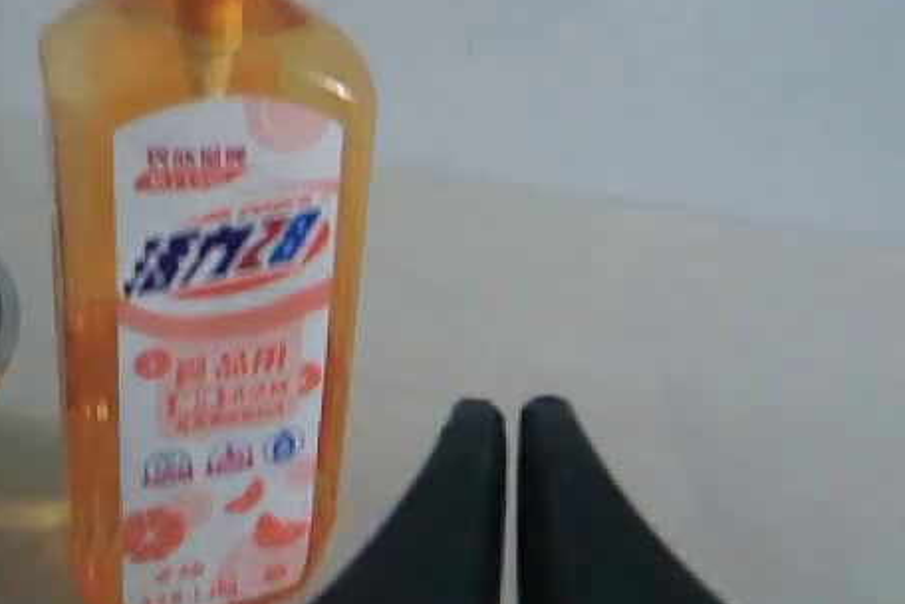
Prompt: How far ahead along the tool axis is the bottle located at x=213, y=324 from the TCP?
Response: Roughly 16.4 centimetres.

Prompt: quick check: the bottle left or right of the tool tip
Response: Left.

